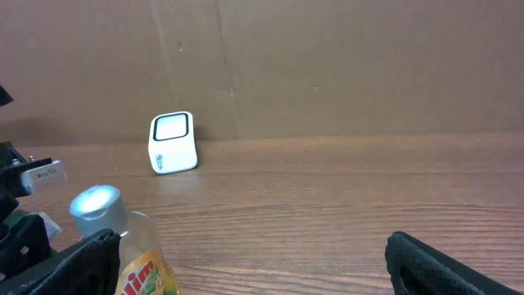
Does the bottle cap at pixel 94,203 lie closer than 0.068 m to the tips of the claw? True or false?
False
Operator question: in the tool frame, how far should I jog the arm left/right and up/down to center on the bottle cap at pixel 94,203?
Left: 0.115 m, down: 0.041 m
